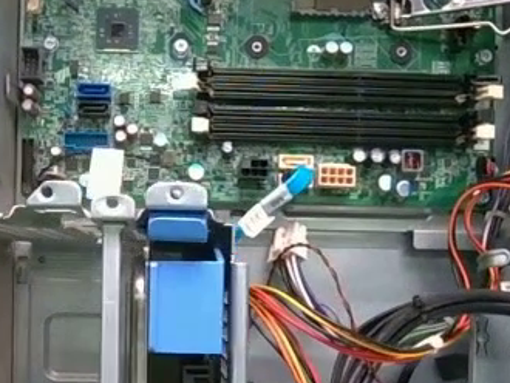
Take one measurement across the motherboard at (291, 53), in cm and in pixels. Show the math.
True size ≈ 24.1 cm
Opposite edges: (22, 53), (495, 53)
Size in pixels = 495 − 22 = 473 px
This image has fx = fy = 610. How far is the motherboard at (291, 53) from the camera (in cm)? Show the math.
Depth = focal length × true size ÷ size in pixels = 610 × 24.1 ÷ 473 = 31.1 cm
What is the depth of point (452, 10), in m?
0.299
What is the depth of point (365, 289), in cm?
32.5
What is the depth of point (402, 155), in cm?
30.7
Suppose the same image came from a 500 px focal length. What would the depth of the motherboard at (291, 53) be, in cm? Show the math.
Depth = focal length × true size ÷ size in pixels = 500 × 24.1 ÷ 473 = 25.5 cm
